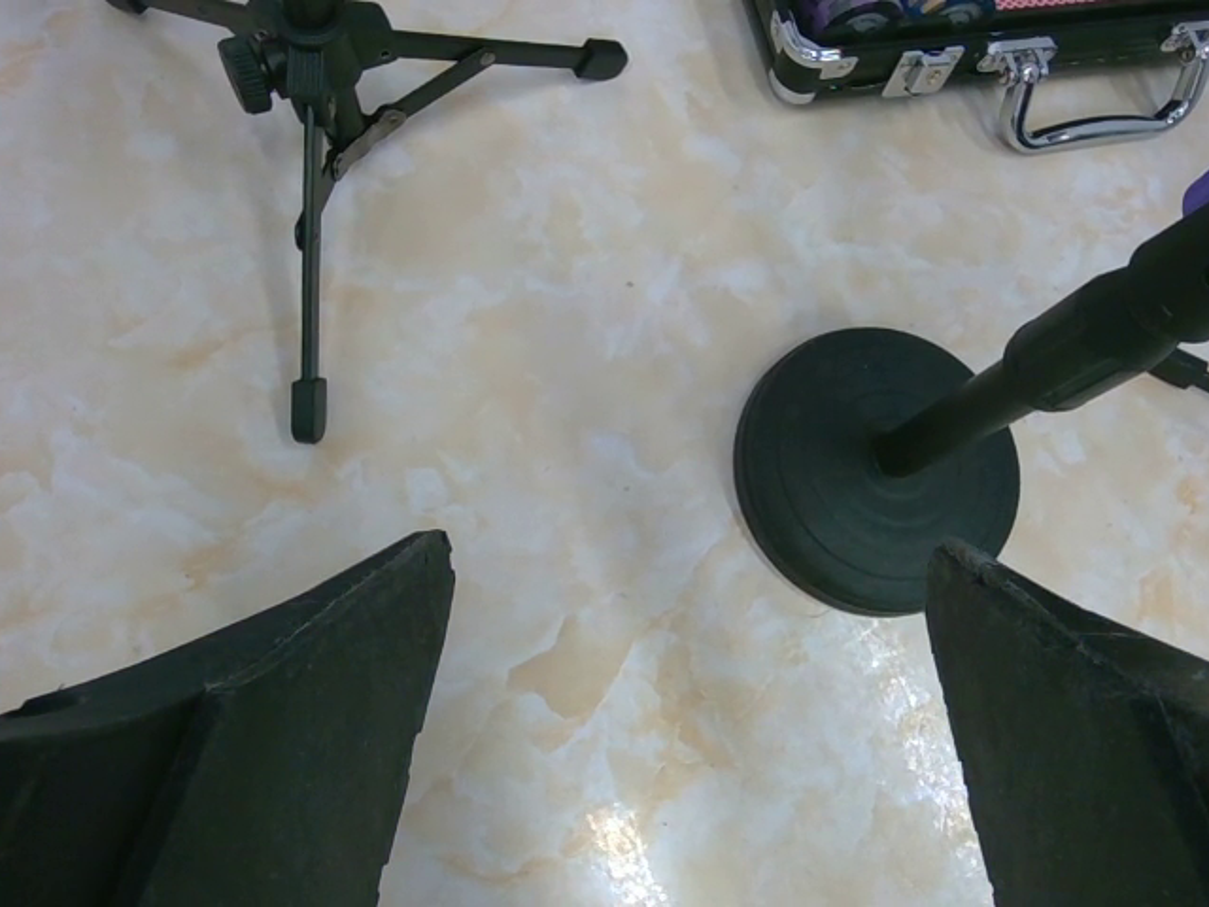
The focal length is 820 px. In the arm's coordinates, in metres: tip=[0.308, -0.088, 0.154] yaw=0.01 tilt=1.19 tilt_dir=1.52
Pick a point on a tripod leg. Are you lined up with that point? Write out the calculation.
Tripod leg: pixel (308, 407)
Going straight down, the gripper lands at: (618, 634)
Gap right in the image: about -0.106 m
Gap up in the image: about 0.069 m
Image right, in the arm's axes = (cos(yaw), sin(yaw)) = (cos(0.01), sin(0.01)) = (1.000, 0.010)
Image up, in the arm's axes = (-sin(yaw), cos(yaw)) = (-0.010, 1.000)
Move = gap right * image right + gap up * image up = -0.106 * (1.000, 0.010) + 0.069 * (-0.010, 1.000) = (-0.107, 0.068) m
New position = tip + move = (0.308, -0.088) + (-0.107, 0.068) = (0.201, -0.020) m
Distance to move = sqrt((-0.107)^2 + 0.068^2) = 0.127 m
Lined up (within 0.02 m)? 0.127 >= 0.02, so no
